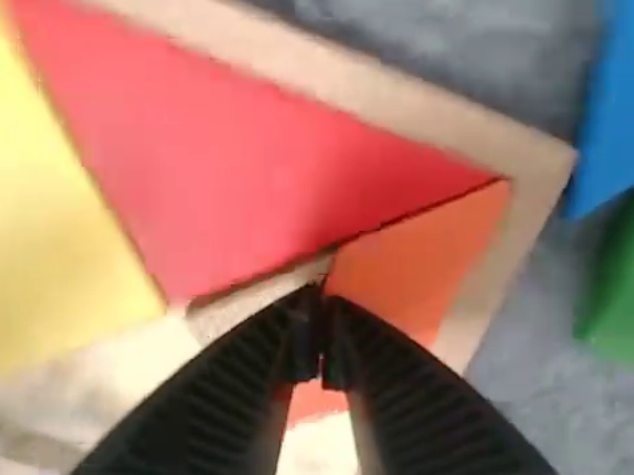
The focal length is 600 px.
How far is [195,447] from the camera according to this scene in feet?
0.285

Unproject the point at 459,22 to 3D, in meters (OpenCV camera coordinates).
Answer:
(0.025, -0.038, 0.104)

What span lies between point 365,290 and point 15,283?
0.068 metres

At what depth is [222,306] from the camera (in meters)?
0.123

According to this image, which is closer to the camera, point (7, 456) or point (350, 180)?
point (350, 180)

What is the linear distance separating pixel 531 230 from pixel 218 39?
0.215 ft

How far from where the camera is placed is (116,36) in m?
0.102

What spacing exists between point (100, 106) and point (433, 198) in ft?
0.200

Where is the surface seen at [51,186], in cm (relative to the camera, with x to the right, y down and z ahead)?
(-4.8, -0.9, 11.4)

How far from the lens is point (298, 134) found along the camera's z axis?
106 millimetres

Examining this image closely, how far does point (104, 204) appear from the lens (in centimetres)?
11.4

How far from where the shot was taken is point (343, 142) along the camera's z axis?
106 mm

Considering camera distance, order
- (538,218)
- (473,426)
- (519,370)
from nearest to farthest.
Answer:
(473,426) → (538,218) → (519,370)

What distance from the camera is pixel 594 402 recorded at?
0.136 meters

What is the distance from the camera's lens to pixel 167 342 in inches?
5.35

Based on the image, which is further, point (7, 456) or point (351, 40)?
point (7, 456)

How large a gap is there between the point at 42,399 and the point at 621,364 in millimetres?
131

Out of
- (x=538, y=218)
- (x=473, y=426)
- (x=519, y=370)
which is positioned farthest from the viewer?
(x=519, y=370)

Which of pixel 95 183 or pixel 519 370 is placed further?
pixel 519 370

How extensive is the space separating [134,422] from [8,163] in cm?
5.4

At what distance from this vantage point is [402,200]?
0.361 ft

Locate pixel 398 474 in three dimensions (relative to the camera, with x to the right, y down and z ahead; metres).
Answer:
(0.011, 0.032, 0.083)

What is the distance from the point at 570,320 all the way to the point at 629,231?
0.081ft
